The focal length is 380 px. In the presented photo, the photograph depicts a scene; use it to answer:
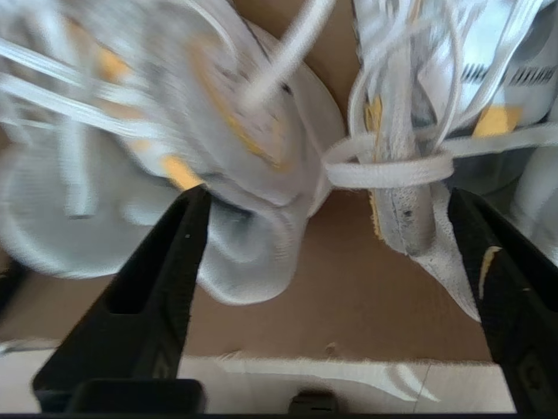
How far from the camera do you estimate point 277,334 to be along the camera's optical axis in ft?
0.584

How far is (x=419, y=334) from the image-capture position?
163 millimetres

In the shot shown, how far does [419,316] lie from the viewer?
0.169 m

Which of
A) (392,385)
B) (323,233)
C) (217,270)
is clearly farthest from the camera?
(392,385)

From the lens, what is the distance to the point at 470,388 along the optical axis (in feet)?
1.337

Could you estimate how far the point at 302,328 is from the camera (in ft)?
0.583

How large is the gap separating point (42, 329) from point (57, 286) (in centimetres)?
2.9

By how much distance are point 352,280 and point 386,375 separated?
28.1cm

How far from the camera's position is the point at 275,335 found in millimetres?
178

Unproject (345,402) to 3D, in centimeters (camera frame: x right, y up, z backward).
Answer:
(8.4, -24.3, -47.0)

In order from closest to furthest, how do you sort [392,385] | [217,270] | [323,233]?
1. [217,270]
2. [323,233]
3. [392,385]

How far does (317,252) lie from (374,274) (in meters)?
0.034

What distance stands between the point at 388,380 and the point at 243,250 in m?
0.342

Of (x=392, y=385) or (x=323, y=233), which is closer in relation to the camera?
(x=323, y=233)

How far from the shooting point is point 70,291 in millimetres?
222

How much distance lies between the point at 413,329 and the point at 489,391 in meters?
0.333

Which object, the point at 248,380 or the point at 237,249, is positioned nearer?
the point at 237,249

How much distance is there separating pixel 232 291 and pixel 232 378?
1.185ft

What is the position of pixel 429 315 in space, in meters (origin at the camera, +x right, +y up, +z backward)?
(0.069, -0.048, -0.169)

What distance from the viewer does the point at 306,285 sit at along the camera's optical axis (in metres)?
0.195

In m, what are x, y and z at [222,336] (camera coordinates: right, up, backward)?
(-0.027, -0.061, -0.182)

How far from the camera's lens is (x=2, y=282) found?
8.56 inches
